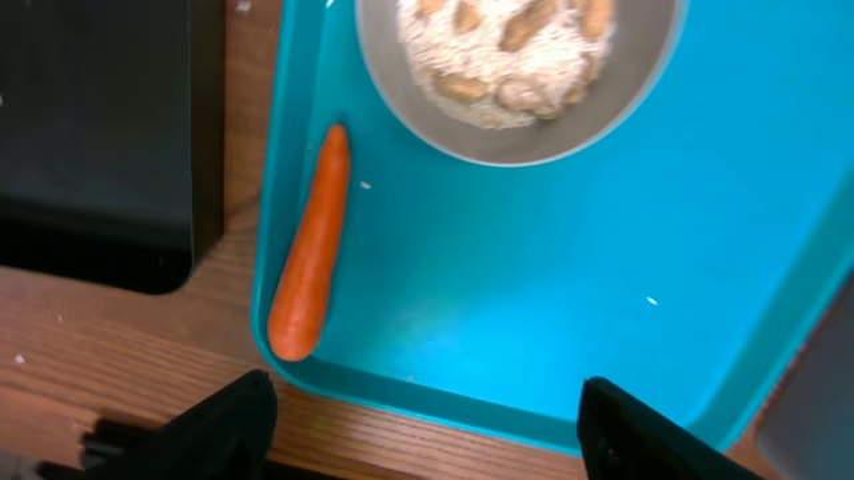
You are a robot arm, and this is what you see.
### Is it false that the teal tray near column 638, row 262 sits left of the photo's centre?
yes

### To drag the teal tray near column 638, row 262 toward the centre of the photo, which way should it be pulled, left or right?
left

